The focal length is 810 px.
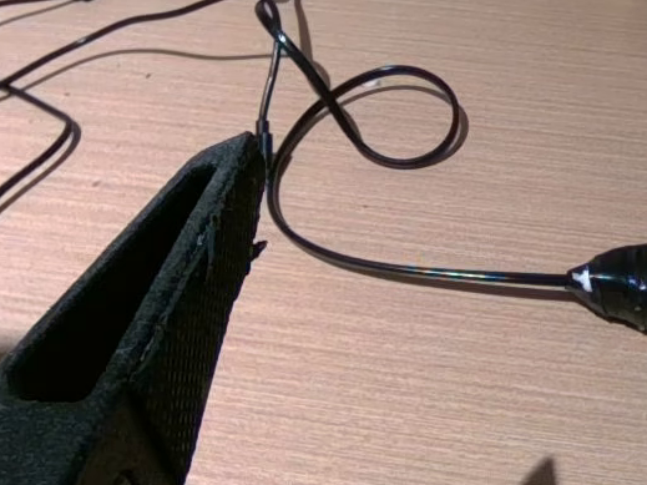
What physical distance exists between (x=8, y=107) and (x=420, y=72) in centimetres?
20.4

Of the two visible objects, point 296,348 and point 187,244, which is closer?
point 187,244

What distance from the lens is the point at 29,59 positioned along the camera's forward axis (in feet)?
1.528

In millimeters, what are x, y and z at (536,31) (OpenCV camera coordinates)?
(120, -120, 440)

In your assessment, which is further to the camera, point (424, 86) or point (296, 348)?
point (424, 86)

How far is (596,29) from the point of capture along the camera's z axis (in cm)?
43.6

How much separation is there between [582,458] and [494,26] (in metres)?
0.271

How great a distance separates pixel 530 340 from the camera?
300 mm

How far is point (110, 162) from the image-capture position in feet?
1.304

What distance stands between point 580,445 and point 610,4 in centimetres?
29.5

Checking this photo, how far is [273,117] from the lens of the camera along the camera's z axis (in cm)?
41.0

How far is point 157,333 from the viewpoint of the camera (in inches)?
3.45

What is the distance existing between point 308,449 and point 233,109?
0.196 metres

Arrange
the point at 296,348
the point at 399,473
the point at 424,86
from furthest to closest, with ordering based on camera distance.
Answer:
the point at 424,86, the point at 296,348, the point at 399,473

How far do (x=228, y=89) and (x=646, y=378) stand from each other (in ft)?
0.842

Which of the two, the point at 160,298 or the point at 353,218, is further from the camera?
the point at 353,218

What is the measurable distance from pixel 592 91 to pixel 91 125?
0.249m

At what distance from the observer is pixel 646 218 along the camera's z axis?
1.102 ft

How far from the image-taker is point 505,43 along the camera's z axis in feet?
1.427

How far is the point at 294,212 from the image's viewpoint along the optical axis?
1.191ft

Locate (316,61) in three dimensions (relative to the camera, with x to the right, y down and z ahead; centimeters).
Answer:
(-0.3, -9.8, 44.1)

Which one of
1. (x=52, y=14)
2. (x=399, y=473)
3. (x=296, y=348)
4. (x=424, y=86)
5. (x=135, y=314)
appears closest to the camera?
(x=135, y=314)

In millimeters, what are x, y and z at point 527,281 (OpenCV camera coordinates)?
(80, 15, 309)
